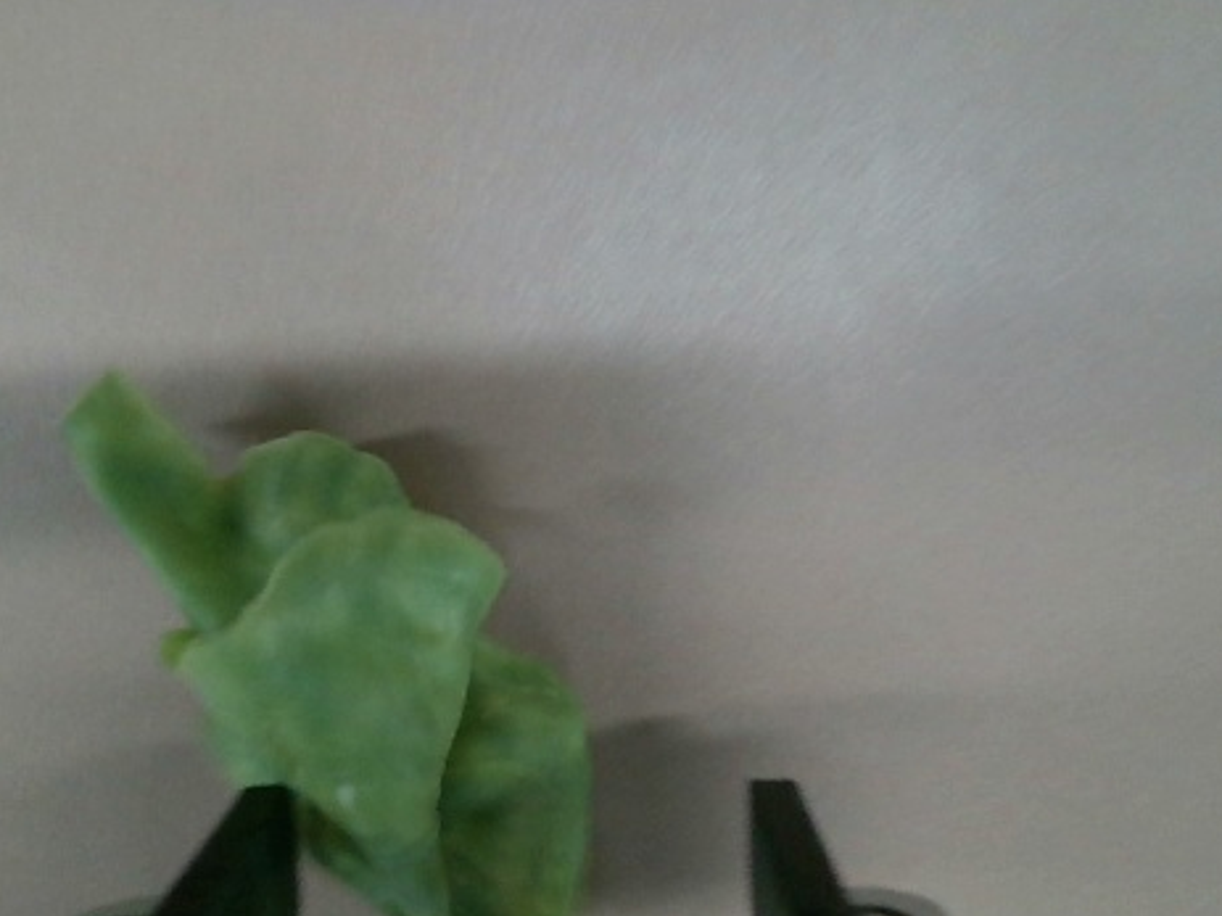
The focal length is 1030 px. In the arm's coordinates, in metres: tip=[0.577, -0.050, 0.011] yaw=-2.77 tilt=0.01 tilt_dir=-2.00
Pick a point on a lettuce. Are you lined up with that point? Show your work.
Lettuce: at (376, 695)
Where the gripper would land: (522, 816)
Error right in the picture ≈ -0.018 m
Error up in the picture ≈ 0.028 m
Picture right, in the arm's axes = (cos(yaw), sin(yaw)) = (cos(-2.77), sin(-2.77)) = (-0.932, -0.363)
Picture up, in the arm's axes = (-sin(yaw), cos(yaw)) = (0.363, -0.932)
Move = error right × picture right + error up × picture up = -0.018 × (-0.932, -0.363) + 0.028 × (0.363, -0.932) = (0.027, -0.020) m
New position = tip + move = (0.577, -0.050) + (0.027, -0.020) = (0.604, -0.070) m
Distance to move = √(0.027² + (-0.020)²) = 0.034 m
Lined up (within 0.02 m)? 0.034 ≥ 0.02, so no
